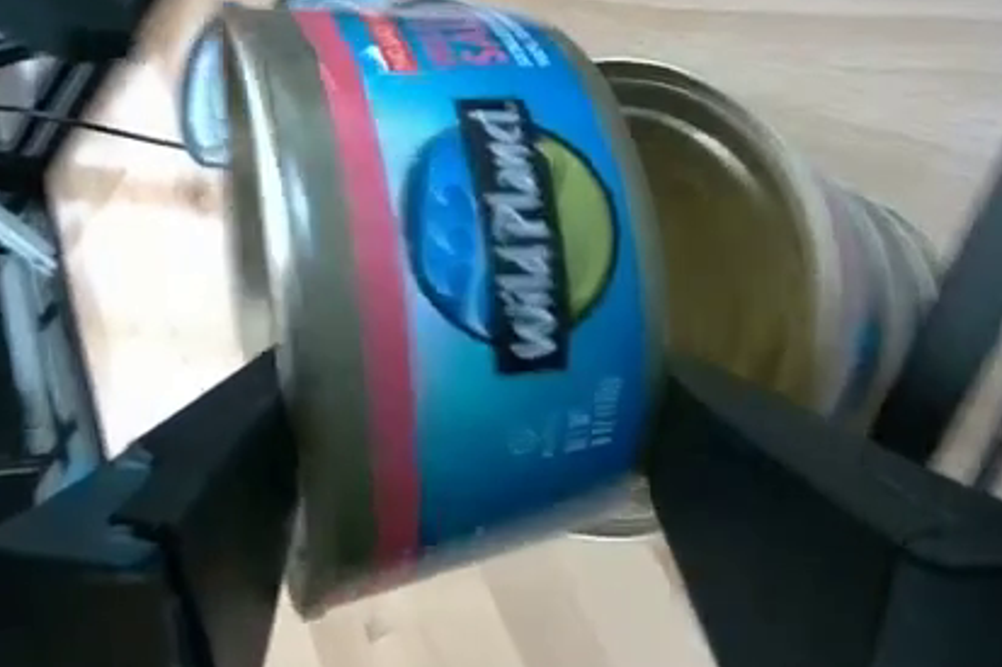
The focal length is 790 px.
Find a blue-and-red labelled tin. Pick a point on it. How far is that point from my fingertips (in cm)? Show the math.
Where the fingertips would meet: pixel (470, 377), depth ≈ 10.9 cm
Blue-and-red labelled tin: pixel (450, 246), depth ≈ 8.1 cm
Forward = object depth - fingertip depth = 8.1 - 10.9 = -2.8 cm
Right of the fingertips ≈ -0.5 cm
Down from the fingertips ≈ -1.8 cm
Straight-line distance = sqrt(forward^2 + right^2 + down^2) = sqrt((-2.8)^2 + (-0.5)^2 + (-1.8)^2) = 3.4 cm
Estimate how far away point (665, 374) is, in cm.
9.4
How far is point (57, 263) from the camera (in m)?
0.781
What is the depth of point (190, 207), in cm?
62.7
